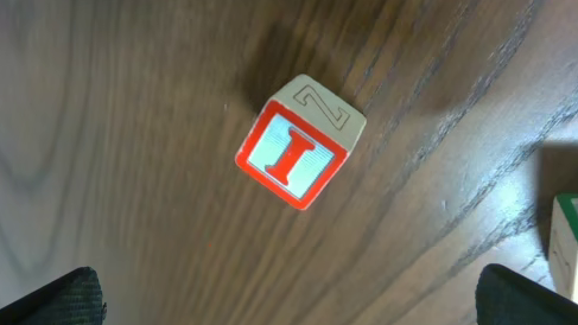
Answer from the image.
(1) How wide is the numbered block at (302, 139) where the fingers would close on it? Report lengths in cm. A rough figure will do.
Solution: 3
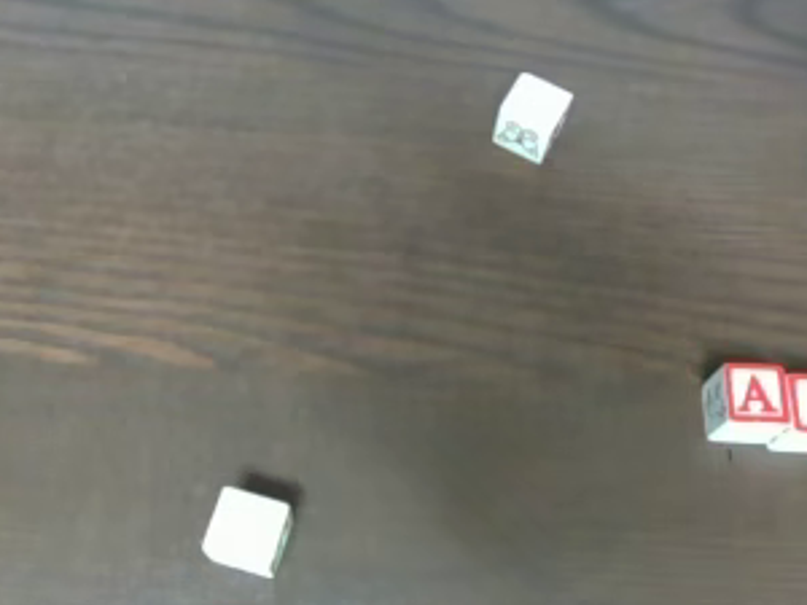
(2) How wide is the cube at (746, 418) where the fingers would close on it? Report lengths in cm. A rough figure will do.
Solution: 4
